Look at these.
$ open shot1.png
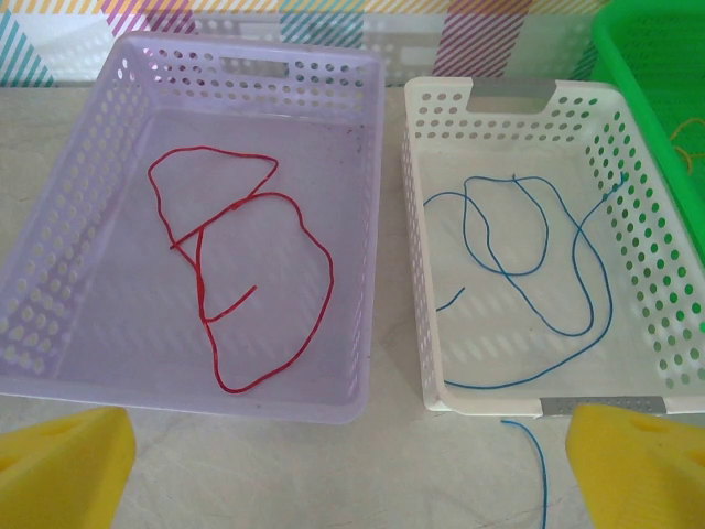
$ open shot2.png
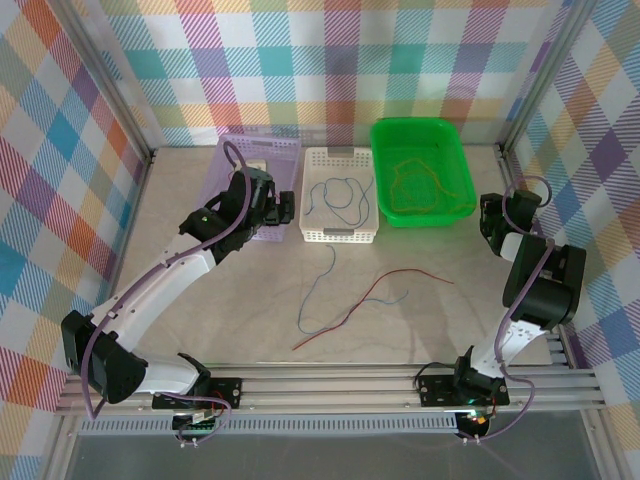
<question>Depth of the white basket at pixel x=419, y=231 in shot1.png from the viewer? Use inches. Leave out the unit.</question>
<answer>12.6</answer>
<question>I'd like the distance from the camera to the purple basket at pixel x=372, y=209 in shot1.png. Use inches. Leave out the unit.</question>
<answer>12.9</answer>
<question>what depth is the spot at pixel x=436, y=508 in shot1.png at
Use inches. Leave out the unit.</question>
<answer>12.2</answer>
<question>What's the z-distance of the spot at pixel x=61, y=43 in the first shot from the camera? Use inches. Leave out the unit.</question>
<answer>17.8</answer>
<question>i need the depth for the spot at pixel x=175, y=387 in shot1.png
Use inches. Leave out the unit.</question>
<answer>13.3</answer>
